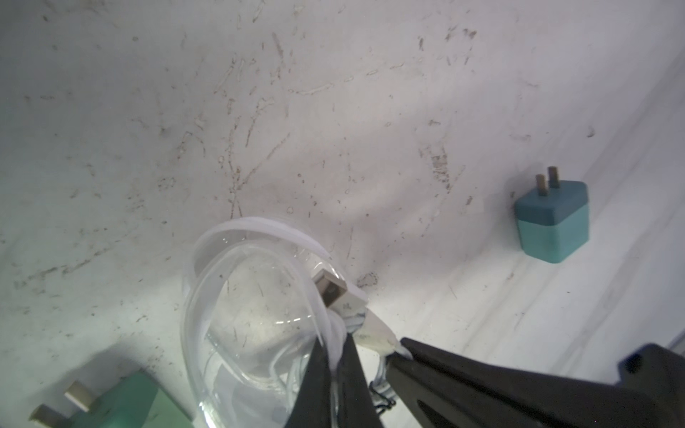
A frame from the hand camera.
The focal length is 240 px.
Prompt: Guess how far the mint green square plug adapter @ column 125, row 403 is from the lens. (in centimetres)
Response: about 10.4 centimetres

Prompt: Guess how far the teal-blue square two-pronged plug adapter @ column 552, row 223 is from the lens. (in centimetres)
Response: about 16.6 centimetres

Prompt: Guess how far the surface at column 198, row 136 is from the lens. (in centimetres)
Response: about 11.4 centimetres

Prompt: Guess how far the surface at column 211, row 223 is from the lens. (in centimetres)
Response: about 12.2 centimetres

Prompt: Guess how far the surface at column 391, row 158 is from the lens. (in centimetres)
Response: about 14.8 centimetres

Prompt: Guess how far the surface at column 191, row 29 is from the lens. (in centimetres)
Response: about 10.7 centimetres

